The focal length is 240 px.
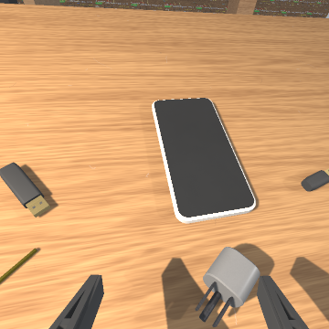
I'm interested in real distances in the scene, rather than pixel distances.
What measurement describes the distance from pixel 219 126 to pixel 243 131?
0.030m

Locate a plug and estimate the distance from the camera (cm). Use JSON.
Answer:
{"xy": [318, 179], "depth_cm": 20.8}

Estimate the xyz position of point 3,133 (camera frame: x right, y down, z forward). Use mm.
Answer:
(-148, -29, 237)

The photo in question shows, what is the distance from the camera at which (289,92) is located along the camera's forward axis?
0.304m

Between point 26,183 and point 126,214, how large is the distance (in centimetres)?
8.1

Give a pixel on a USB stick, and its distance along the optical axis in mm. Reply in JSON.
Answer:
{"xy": [24, 188], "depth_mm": 194}

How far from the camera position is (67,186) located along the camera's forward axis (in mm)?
206

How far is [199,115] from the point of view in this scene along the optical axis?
255 millimetres

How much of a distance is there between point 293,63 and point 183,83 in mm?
187

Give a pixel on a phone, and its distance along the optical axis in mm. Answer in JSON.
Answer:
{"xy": [200, 162], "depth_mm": 217}

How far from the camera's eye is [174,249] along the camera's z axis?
17.8 centimetres

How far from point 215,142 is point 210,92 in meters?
0.092

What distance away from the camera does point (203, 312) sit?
5.74 inches

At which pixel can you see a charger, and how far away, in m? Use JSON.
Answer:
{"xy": [229, 283], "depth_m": 0.138}

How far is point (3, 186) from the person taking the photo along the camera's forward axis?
204 mm

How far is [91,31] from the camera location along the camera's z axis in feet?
1.187

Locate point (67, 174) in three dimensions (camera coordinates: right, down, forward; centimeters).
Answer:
(-8.2, 0.8, 21.4)

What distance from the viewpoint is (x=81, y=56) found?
1.057ft
